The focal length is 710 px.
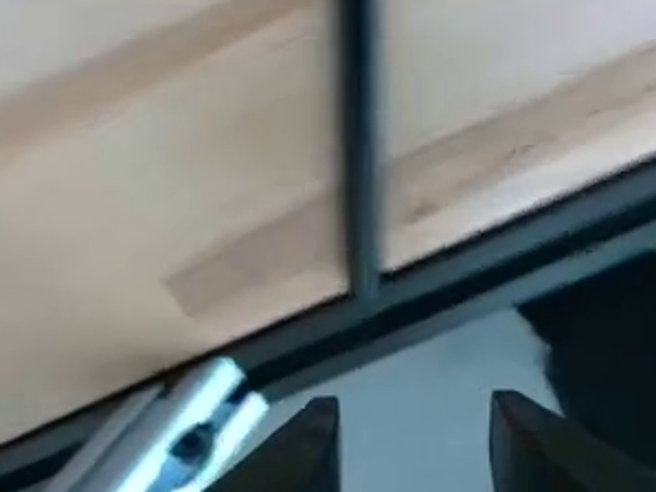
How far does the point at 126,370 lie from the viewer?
169 millimetres

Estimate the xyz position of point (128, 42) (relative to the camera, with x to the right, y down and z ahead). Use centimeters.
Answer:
(-3.5, -3.5, 12.8)

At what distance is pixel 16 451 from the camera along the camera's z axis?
178 mm

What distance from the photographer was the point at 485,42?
13.5 centimetres

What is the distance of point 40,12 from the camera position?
0.124 m

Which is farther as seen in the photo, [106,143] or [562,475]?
[106,143]

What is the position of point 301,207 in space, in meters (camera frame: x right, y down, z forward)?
(-0.005, -0.008, 0.150)

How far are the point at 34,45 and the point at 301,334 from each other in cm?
8.2

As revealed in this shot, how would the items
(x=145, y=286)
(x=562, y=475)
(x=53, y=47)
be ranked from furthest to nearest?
(x=145, y=286) → (x=53, y=47) → (x=562, y=475)

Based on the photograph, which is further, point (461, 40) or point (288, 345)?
point (288, 345)

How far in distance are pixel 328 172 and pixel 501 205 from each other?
0.039 meters

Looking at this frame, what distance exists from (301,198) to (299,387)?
0.053m

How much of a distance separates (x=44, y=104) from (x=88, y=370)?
66 mm

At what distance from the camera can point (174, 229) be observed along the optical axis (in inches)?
5.92

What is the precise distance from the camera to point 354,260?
158 millimetres

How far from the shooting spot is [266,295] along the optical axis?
0.162 meters

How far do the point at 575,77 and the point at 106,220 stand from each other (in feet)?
0.322

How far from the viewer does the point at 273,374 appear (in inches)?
6.84

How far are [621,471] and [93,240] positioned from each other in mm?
113

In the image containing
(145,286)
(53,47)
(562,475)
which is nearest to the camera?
(562,475)

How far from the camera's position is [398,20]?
0.429 feet

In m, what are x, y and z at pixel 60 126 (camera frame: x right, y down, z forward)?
(-0.050, -0.022, 0.135)
